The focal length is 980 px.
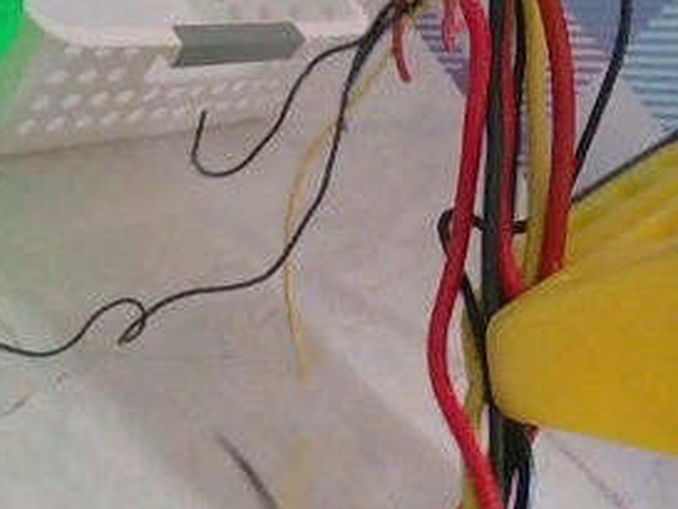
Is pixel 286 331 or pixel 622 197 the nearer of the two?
pixel 622 197

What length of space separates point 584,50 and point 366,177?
0.864ft

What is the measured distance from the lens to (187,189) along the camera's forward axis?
0.490 m

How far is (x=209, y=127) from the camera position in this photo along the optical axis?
0.530 m

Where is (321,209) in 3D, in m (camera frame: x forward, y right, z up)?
(0.544, -0.009, 0.024)

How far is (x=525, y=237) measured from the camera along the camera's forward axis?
142mm

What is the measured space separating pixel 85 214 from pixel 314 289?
4.72 inches

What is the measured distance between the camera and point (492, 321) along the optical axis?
5.25 inches

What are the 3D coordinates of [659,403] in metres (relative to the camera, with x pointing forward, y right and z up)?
(0.124, 0.042, -0.019)

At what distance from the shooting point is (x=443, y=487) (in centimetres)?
46.0

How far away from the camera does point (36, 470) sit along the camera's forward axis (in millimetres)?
346

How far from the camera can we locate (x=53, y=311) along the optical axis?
0.396 m

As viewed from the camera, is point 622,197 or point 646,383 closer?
point 646,383

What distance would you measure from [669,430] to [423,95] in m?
0.594

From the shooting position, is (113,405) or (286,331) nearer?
(113,405)

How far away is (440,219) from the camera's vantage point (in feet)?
1.997

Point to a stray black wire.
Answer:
(140, 316)

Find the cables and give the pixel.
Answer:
[478,477]
